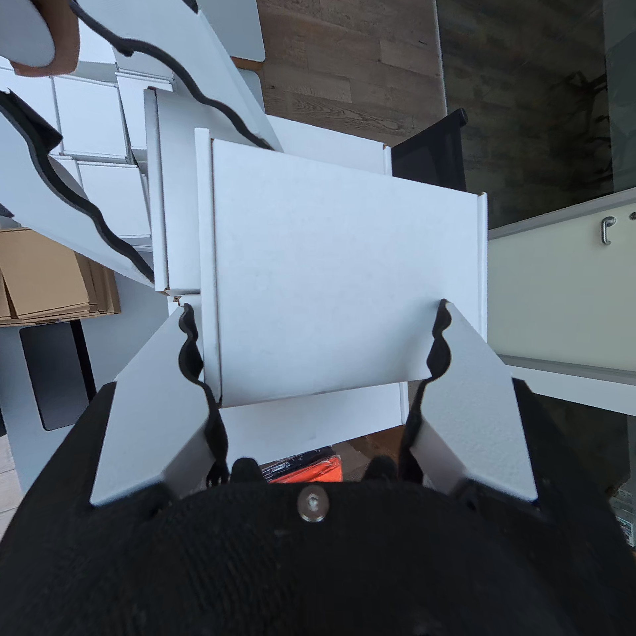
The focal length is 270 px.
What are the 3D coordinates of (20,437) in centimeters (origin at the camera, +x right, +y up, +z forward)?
(-70.2, -28.1, 62.9)

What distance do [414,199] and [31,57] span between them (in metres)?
0.189

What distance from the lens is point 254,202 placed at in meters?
0.107

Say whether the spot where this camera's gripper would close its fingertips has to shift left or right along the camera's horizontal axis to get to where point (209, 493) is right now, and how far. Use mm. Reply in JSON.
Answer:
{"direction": "left", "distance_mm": 19}

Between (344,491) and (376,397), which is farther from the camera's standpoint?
(376,397)

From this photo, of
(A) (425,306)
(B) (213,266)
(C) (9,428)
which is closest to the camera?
(B) (213,266)

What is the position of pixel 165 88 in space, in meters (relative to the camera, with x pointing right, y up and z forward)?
(-0.345, 0.521, 0.605)

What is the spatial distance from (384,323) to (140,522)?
0.361 ft

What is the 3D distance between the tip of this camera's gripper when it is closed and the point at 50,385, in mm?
838

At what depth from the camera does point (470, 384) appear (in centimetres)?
8.0

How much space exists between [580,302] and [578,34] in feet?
11.694

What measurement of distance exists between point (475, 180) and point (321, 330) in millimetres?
2885

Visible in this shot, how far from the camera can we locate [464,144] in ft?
7.469

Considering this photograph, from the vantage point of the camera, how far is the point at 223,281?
103 mm

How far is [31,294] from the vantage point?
480 millimetres

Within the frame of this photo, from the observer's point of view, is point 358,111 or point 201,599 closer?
point 201,599

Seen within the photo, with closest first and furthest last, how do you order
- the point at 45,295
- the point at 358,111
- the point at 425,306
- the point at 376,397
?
the point at 425,306, the point at 376,397, the point at 45,295, the point at 358,111

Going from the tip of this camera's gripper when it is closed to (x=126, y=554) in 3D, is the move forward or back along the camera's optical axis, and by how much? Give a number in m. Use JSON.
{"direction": "back", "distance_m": 0.109}

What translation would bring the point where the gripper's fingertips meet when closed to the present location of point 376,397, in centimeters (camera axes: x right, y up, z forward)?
(4.4, -7.1, 4.0)

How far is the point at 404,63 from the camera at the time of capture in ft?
6.580

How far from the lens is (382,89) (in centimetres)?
192.3

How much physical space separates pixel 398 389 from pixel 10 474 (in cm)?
178.6

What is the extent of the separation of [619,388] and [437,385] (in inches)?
84.62

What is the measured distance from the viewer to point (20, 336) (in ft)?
2.063

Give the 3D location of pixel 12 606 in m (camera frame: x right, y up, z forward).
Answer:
(-0.048, -0.045, 0.042)

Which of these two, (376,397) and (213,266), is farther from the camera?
(376,397)

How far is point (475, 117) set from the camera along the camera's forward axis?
2333 mm
